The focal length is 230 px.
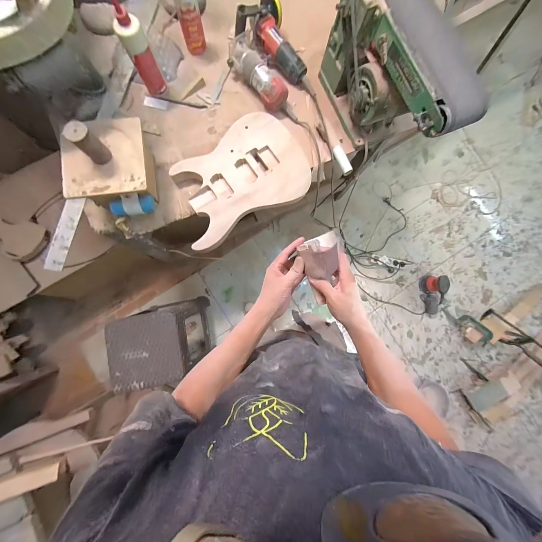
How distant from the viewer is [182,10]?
635 millimetres

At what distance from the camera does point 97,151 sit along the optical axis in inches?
21.22

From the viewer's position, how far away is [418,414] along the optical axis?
36.4 centimetres

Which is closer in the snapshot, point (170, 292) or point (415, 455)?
point (415, 455)

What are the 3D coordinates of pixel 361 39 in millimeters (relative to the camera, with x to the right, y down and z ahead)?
(227, -578, 570)

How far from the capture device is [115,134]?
568 mm

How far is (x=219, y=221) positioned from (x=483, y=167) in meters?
1.82

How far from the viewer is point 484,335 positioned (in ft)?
4.20

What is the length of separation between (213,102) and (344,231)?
0.98 m

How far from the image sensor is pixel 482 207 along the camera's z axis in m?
1.48

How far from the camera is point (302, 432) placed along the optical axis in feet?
0.74

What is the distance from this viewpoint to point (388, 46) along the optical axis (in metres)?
0.53

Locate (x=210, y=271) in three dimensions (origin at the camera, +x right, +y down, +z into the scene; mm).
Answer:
(-360, 1, 1350)

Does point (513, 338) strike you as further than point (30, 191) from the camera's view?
Yes

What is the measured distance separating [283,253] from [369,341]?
22.7 cm

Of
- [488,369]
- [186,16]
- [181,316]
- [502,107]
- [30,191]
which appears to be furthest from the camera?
[502,107]

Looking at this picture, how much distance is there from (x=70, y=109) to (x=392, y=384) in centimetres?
107.3

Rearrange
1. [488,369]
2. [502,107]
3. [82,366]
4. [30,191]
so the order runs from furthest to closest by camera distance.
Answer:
[502,107], [488,369], [82,366], [30,191]

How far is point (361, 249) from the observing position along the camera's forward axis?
4.646ft

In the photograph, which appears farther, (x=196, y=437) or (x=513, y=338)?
(x=513, y=338)

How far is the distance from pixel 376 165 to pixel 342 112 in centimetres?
83.6

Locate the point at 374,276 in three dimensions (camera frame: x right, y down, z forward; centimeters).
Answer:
(65.2, 3.7, 143.1)

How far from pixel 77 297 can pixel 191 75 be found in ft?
3.77
